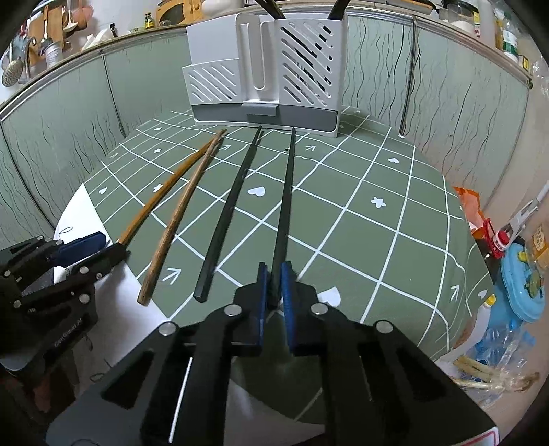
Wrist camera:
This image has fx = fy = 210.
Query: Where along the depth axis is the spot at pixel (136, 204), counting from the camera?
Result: ~18.8 centimeters.
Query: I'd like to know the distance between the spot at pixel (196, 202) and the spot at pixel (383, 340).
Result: ~17.6 centimeters.
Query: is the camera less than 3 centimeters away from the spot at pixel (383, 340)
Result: No.
